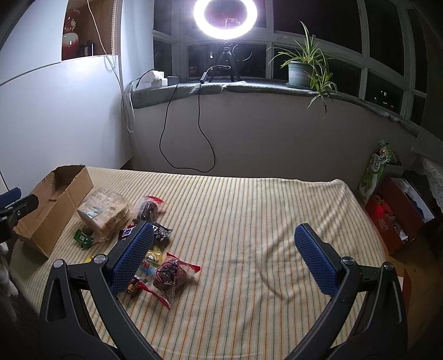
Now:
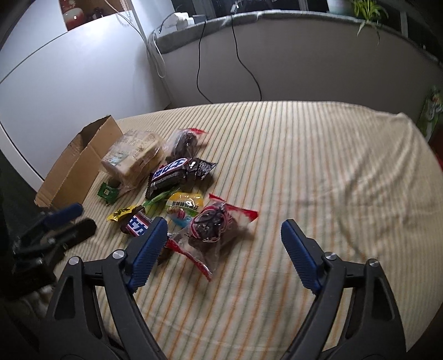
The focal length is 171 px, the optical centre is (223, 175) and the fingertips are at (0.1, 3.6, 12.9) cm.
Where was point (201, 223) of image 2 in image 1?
[162, 272]
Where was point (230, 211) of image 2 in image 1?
[181, 265]
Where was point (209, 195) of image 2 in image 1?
[166, 253]
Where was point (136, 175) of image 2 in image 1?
[110, 230]
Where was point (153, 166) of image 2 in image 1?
[122, 224]
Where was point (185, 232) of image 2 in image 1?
[151, 277]
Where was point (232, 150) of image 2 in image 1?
[184, 219]
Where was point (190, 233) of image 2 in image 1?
[155, 277]
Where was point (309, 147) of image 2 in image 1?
[242, 220]
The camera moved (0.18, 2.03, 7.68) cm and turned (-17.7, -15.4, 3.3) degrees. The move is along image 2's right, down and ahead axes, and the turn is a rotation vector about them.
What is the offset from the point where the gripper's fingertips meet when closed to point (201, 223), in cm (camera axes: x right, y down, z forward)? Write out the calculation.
Match in image 1: (162, 272)
Lens distortion: too large to triangulate
Estimated depth ~ 13.2 cm
Right of the camera = (x - centre x) * depth / focal length = (201 - 223) * 13.2 / 171 = -1.7 cm
Down from the camera = (y - centre y) * depth / focal length = (223 - 175) * 13.2 / 171 = 3.7 cm
Offset = (right, down, depth) - fingertips = (-1.7, 3.7, 13.2) - (0.1, 3.6, 12.9) = (-1.8, 0.1, 0.3) cm
Would closing now pinch that exact spot? yes
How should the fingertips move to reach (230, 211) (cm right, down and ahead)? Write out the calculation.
Match in image 1: (181, 265)
Lens distortion: too large to triangulate
Estimated depth ~ 14.0 cm
Right of the camera = (x - centre x) * depth / focal length = (230 - 223) * 14.0 / 171 = 0.6 cm
Down from the camera = (y - centre y) * depth / focal length = (211 - 175) * 14.0 / 171 = 2.9 cm
Offset = (right, down, depth) - fingertips = (0.6, 2.9, 14.0) - (0.1, 3.6, 12.9) = (0.5, -0.7, 1.1) cm
Would closing now pinch that exact spot? maybe
